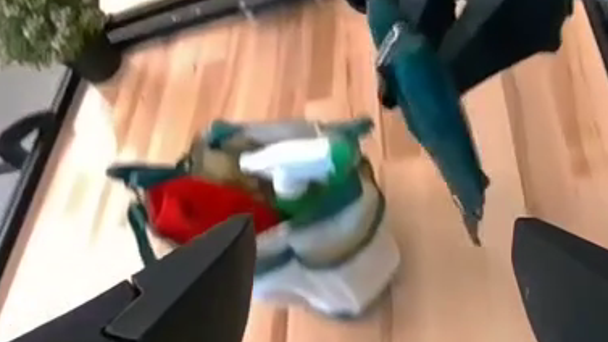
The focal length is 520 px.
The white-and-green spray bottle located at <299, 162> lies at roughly 15 inches from the camera.
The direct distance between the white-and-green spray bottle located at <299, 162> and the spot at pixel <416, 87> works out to 8 inches.
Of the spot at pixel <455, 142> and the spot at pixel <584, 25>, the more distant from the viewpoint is the spot at pixel <584, 25>.
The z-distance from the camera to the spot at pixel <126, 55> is 33 inches.
